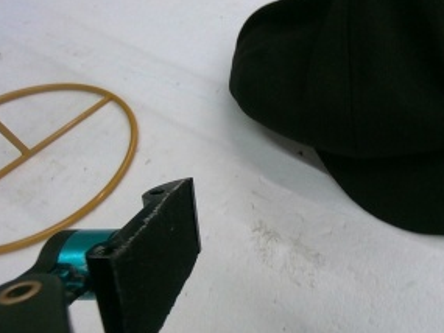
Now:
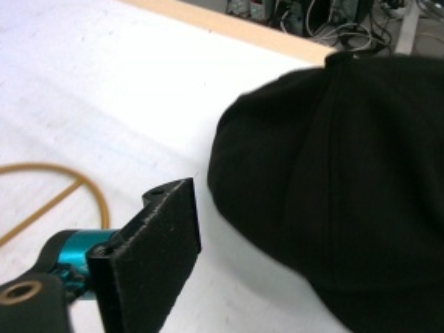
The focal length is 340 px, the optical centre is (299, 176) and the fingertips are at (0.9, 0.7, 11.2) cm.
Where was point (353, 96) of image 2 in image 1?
out of view
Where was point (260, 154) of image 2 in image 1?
[281, 48]
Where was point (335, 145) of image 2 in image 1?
[354, 21]
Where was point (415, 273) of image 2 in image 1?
[433, 135]
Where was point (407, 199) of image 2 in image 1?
[425, 65]
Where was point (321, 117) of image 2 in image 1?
[339, 1]
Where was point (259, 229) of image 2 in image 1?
[281, 112]
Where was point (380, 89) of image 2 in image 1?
out of view
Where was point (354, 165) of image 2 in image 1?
[372, 36]
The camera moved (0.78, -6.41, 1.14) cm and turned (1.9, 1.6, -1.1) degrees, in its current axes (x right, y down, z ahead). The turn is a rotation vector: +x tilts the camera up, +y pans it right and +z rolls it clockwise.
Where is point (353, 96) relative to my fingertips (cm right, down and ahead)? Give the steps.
Same point in image 1: out of view, so can't triangulate
Depth by eye: about 19.1 cm
Right of the camera = (x - centre x) * depth / focal length = (353 - 299) * 19.1 / 340 = 3.0 cm
Down from the camera = (y - centre y) * depth / focal length = (96 - 176) * 19.1 / 340 = -4.5 cm
From the fingertips = (right, down, depth) - fingertips = (3.0, -4.5, 19.1) - (0.9, 0.7, 11.2) = (2.1, -5.2, 7.9) cm
Is that point where the fingertips would close? no
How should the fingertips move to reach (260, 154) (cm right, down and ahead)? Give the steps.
Same point in image 1: (281, 48)
Lens distortion: small
Without the rotation = (281, 48) rotated by (-1.9, -1.6, 1.1) degrees = (274, 60)
Disparity in y = 60 - 154 = -94 px
Pixels from centre = 60 - 176 = -116 px
Depth = (focal length * move down - pixels from centre * move ahead) / disparity = (340 * (-6.41) - (-116) * 1.14) / (-94) = (-2179.4 - (-132.24)) / (-94) = -2047.16 / (-94) = 21.8 cm
Right of the camera = (x - centre x) * depth / focal length = (260 - 299) * 21.8 / 340 = -2.5 cm
Down from the camera = (y - centre y) * depth / focal length = (154 - 176) * 21.8 / 340 = -1.4 cm
From the fingertips = (right, down, depth) - fingertips = (-2.5, -1.4, 21.8) - (0.9, 0.7, 11.2) = (-3.4, -2.1, 10.6) cm
Is that point where the fingertips would close? no
